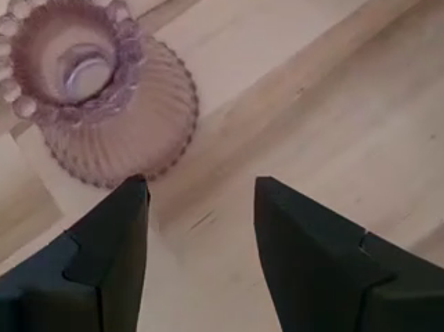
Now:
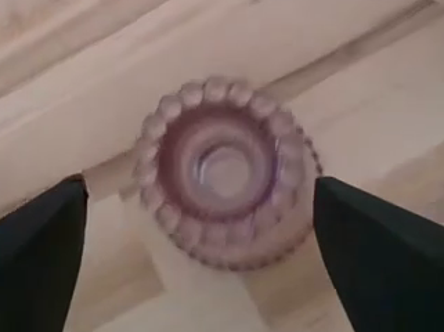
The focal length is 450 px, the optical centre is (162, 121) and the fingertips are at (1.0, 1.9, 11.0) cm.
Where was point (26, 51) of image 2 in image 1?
out of view
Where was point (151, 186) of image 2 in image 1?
[17, 100]
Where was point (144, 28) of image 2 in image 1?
out of view
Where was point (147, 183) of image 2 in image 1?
[12, 99]
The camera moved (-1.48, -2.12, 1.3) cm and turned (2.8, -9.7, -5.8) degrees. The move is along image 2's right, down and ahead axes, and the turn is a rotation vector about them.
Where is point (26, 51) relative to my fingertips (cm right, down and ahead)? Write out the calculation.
In image 1: out of view, so can't triangulate
Depth ≈ 21.3 cm
Right of the camera = (x − centre x) × depth ÷ focal length = (26 − 162) × 21.3 ÷ 450 = -6.4 cm
Down from the camera = (y − centre y) × depth ÷ focal length = (51 − 121) × 21.3 ÷ 450 = -3.3 cm
From the fingertips = (right, down, depth) − fingertips = (-6.4, -3.3, 21.3) − (1.0, 1.9, 11.0) = (-7.4, -5.2, 10.3) cm
Between the fingers? no
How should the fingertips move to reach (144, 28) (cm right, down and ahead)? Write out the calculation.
In image 1: out of view, so can't triangulate
Depth ≈ 20.4 cm
Right of the camera = (x − centre x) × depth ÷ focal length = (144 − 162) × 20.4 ÷ 450 = -0.8 cm
Down from the camera = (y − centre y) × depth ÷ focal length = (28 − 121) × 20.4 ÷ 450 = -4.2 cm
From the fingertips = (right, down, depth) − fingertips = (-0.8, -4.2, 20.4) − (1.0, 1.9, 11.0) = (-1.8, -6.1, 9.4) cm
Between the fingers? no
